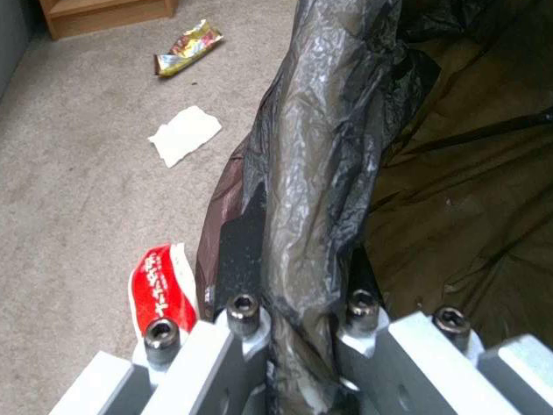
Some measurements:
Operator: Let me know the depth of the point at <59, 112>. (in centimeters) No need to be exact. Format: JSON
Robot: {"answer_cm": 91}
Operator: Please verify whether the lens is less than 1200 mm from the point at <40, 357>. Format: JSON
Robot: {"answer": true}
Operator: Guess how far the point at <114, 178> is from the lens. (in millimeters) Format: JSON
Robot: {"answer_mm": 762}
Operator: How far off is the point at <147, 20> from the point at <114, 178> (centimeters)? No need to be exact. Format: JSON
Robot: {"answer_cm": 51}
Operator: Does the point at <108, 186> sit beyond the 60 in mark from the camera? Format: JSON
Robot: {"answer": false}
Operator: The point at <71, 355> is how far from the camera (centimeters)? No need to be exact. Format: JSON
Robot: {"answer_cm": 56}
